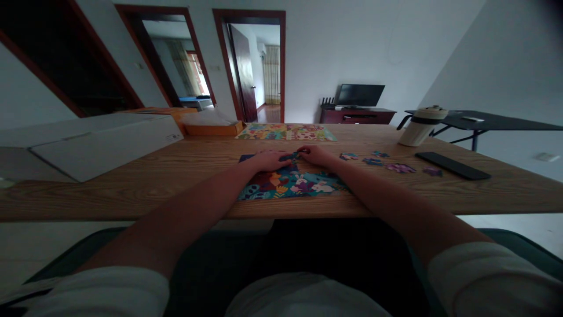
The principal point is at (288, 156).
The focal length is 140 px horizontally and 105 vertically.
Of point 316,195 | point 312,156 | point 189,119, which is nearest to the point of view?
point 316,195

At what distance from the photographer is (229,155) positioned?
477 mm

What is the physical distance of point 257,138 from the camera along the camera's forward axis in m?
0.629

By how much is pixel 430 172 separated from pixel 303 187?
0.395 metres

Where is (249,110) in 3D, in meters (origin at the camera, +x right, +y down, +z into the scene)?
(-0.879, -1.367, 3.126)

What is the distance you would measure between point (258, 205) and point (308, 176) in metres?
0.159

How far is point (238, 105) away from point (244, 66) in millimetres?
962

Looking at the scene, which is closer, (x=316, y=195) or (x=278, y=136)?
(x=316, y=195)

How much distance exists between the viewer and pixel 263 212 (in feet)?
0.875

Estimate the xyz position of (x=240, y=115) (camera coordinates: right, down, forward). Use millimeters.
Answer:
(-953, -1057, 2739)

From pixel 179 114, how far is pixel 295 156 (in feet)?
1.839

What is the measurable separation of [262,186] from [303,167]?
14.7 cm

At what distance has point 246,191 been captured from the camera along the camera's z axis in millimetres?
320

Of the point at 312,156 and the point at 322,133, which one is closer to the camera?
the point at 312,156

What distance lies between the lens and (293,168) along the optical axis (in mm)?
412

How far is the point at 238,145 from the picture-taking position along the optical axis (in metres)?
0.549

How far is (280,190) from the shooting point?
0.323m

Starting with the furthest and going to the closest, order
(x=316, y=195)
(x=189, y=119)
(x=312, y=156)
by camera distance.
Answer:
(x=189, y=119)
(x=312, y=156)
(x=316, y=195)

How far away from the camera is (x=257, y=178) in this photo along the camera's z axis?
1.192 ft

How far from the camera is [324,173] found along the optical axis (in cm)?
38.9

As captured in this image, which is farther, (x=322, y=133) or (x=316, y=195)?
(x=322, y=133)

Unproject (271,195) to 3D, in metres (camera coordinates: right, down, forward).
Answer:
(-0.039, 0.116, 0.311)

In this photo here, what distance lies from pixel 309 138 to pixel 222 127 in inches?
15.73
